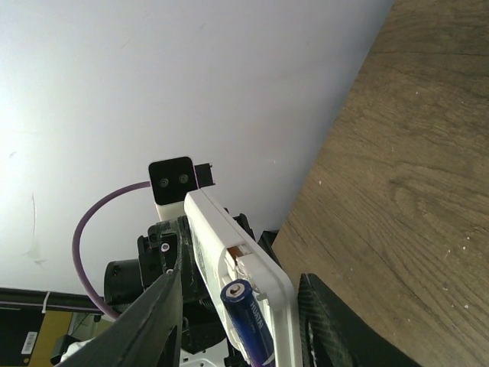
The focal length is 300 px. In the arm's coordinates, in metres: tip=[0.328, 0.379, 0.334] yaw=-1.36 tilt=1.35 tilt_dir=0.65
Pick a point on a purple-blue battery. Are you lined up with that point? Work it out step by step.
Purple-blue battery: at (241, 306)
Spot straight below the gripper: (247, 291)
Gap right in the image ≈ 0.000 m
Gap up in the image ≈ -0.005 m
Image right, in the arm's axes = (cos(yaw), sin(yaw)) = (cos(-1.36), sin(-1.36)) = (0.209, -0.978)
Image up, in the arm's axes = (-sin(yaw), cos(yaw)) = (0.978, 0.209)
Move = gap right × image right + gap up × image up = 0.000 × (0.209, -0.978) + (-0.005) × (0.978, 0.209) = (-0.005, -0.001) m
Goal = tip + move = (0.328, 0.379) + (-0.005, -0.001) = (0.323, 0.378) m
Length of the move = √((-0.005)² + (-0.001)²) = 0.005 m
Lined up (within 0.02 m)? 0.005 < 0.02, so yes
